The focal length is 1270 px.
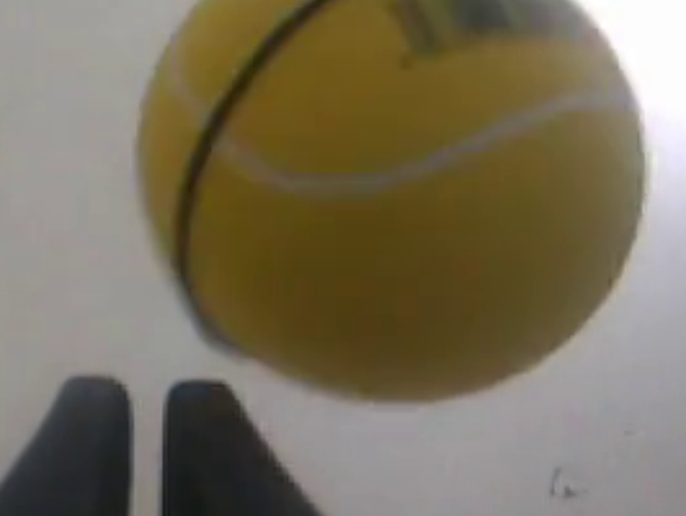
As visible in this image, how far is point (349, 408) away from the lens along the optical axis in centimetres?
38.5

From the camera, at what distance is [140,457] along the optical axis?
11.2cm

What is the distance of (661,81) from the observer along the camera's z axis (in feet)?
1.900

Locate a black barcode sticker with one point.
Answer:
(480, 14)

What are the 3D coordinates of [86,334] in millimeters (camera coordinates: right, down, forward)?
(-79, 24, 386)

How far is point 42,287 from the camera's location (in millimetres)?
399

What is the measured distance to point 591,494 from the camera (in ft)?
1.236

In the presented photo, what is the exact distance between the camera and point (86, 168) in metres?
0.453

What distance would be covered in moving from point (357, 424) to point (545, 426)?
2.26 inches

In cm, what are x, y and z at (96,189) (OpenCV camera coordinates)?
(-8.7, -2.4, 44.3)

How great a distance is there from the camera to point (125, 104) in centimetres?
49.0

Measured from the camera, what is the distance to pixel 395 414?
1.268 ft
